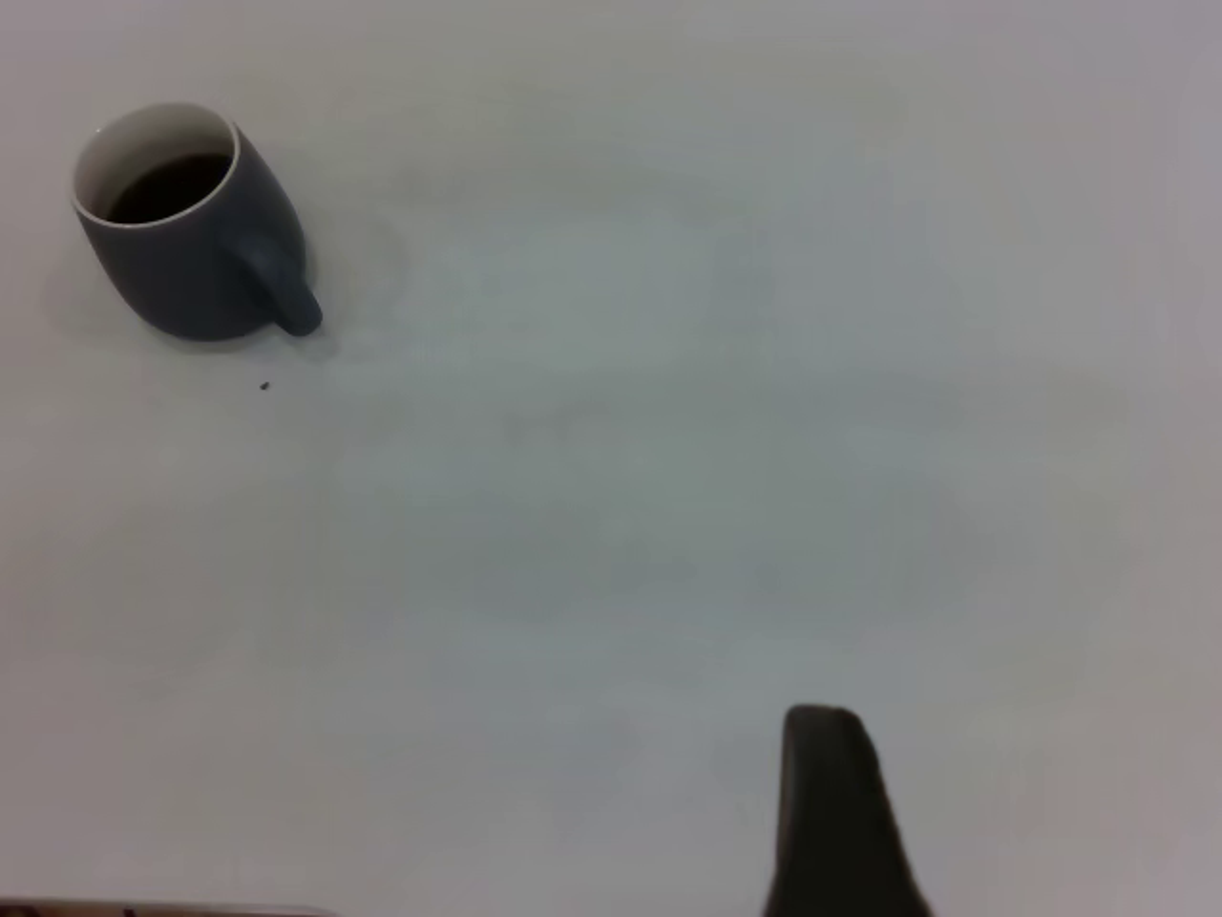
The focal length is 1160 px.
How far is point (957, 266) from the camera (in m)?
0.595
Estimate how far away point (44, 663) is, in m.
0.519
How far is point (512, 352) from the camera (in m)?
0.587
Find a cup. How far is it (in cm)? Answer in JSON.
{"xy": [189, 230], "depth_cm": 53.8}
